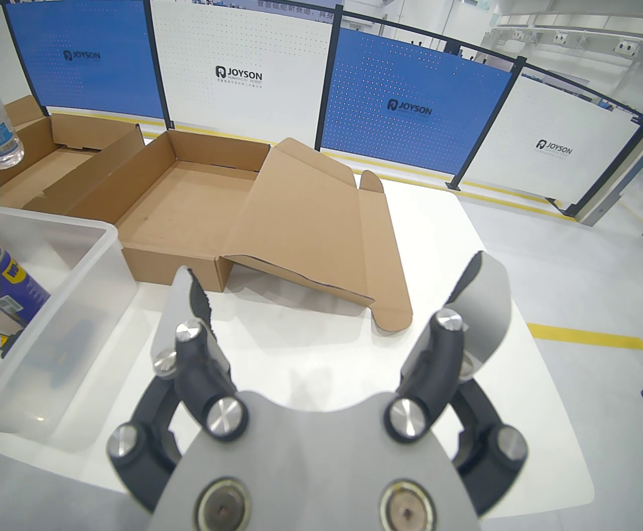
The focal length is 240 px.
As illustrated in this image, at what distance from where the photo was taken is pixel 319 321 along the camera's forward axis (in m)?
0.312

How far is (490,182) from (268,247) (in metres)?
2.889

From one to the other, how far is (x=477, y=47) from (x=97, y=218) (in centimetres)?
264.7

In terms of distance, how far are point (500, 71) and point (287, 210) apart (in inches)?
95.78

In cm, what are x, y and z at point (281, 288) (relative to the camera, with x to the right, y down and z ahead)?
(-5.6, 4.6, 33.6)

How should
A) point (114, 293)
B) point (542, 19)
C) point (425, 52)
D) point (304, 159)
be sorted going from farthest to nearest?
1. point (542, 19)
2. point (425, 52)
3. point (304, 159)
4. point (114, 293)

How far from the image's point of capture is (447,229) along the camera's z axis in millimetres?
497

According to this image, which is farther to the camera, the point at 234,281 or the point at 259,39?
the point at 259,39

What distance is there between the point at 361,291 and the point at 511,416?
0.741 feet

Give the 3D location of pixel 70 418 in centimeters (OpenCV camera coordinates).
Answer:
(-23.5, 15.2, 19.9)

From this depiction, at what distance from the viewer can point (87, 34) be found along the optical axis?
5.821 feet

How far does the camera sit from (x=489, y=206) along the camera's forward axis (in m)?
2.241

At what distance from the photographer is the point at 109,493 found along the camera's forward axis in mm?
171

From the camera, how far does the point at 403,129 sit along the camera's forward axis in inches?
85.75

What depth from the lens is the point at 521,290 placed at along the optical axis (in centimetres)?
152.3

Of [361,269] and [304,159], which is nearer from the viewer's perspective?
[361,269]

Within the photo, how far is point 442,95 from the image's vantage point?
6.377 ft
